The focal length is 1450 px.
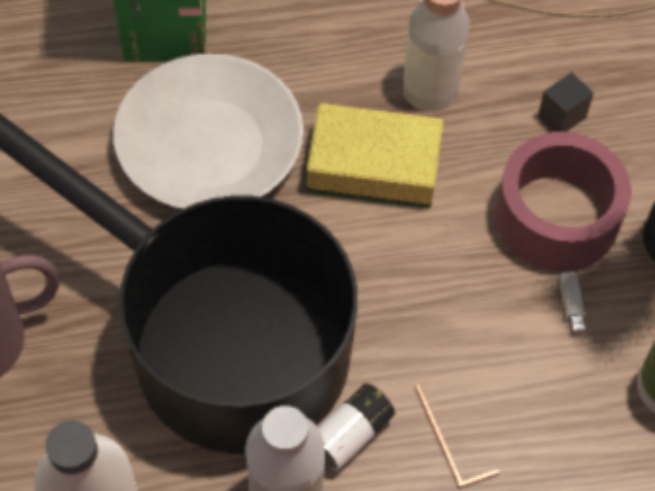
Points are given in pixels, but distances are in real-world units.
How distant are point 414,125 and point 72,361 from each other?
333 mm

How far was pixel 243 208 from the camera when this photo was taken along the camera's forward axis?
3.542 ft

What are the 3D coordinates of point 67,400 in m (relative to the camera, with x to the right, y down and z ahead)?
(-0.196, 0.117, 1.088)

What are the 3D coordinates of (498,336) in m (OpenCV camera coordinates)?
(0.133, 0.071, 1.122)

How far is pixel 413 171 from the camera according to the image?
115.3 cm

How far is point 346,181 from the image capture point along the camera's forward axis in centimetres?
115.9

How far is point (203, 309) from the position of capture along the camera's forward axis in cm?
112.4

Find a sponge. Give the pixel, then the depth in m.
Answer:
(374, 156), 1.160 m

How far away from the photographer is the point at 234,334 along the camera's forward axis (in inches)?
43.84

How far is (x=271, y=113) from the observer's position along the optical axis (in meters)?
1.208

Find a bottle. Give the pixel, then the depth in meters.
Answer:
(286, 468), 0.958 meters

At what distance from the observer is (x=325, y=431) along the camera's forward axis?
1.045m

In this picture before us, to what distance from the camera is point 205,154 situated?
1.196 m
